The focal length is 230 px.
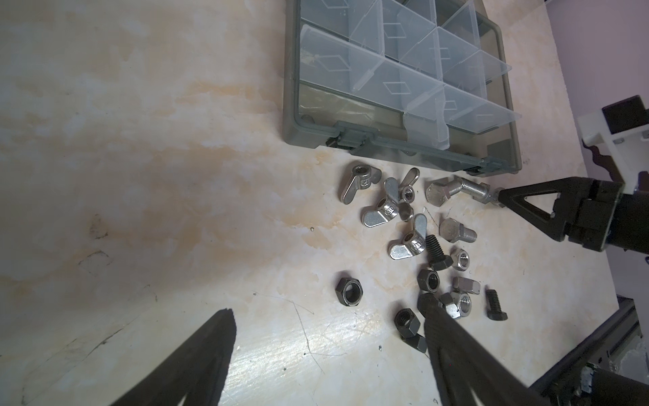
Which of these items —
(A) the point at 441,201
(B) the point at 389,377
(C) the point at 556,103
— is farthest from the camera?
(C) the point at 556,103

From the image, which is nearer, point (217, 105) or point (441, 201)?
point (217, 105)

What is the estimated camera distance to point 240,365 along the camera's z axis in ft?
0.524

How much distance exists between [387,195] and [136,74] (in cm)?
22.1

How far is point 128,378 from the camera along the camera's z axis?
0.134 metres

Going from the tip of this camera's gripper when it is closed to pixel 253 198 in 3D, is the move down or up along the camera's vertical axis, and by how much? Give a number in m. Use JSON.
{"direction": "up", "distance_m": 0.049}

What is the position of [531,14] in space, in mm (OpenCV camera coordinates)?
(477, -393, 521)

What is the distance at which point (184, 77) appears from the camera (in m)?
0.171

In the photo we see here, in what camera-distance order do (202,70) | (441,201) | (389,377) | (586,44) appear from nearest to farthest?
(202,70) < (389,377) < (441,201) < (586,44)

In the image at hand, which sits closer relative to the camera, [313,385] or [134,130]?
[134,130]

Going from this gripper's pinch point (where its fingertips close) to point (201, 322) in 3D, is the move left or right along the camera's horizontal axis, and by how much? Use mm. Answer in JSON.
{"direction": "left", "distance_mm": 85}

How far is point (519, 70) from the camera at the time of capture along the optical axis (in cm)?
43.8

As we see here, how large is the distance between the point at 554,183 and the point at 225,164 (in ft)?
1.134

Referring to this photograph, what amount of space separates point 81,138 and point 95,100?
25mm

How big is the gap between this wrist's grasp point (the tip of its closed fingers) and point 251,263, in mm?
96

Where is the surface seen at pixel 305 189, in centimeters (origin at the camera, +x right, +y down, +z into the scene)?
(-1.8, -0.5, 20.0)

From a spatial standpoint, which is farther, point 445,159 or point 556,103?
point 556,103

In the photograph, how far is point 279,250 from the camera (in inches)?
7.21

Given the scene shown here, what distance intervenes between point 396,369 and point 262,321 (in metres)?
0.139

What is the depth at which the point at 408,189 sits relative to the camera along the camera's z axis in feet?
0.778

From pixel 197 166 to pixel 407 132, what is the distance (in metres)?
0.218

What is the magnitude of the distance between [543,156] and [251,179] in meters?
0.531

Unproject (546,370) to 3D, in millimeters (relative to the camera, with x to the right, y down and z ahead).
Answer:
(315, 234, 323)

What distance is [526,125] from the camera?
41.3cm

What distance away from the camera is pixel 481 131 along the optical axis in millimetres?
322

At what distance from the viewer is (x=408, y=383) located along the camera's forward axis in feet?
0.716

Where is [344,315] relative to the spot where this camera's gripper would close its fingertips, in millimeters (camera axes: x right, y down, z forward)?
(17, 48, 104)
